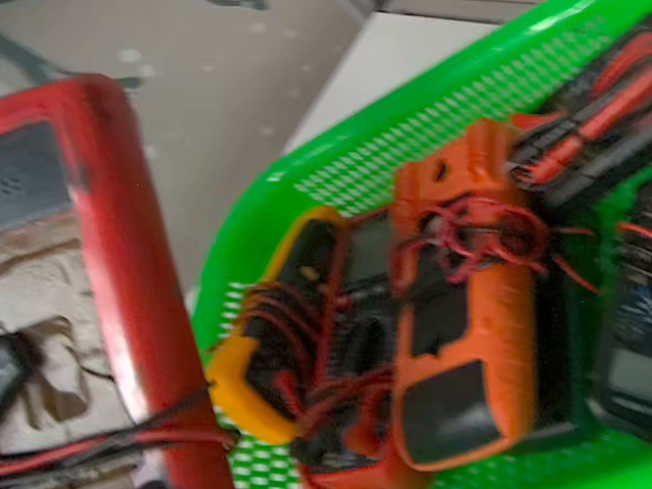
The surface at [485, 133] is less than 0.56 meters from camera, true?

yes

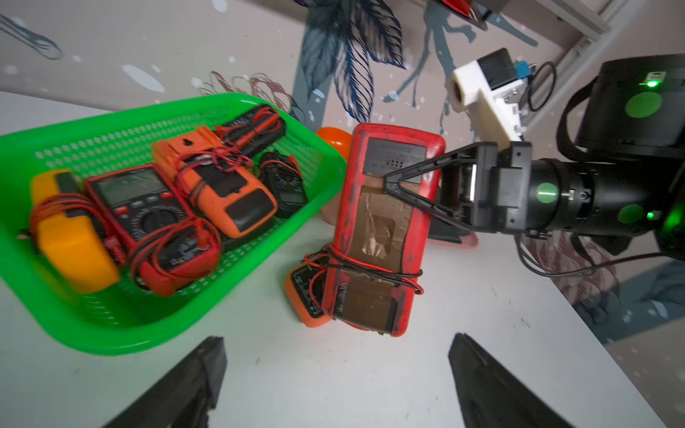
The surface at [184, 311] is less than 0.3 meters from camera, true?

yes

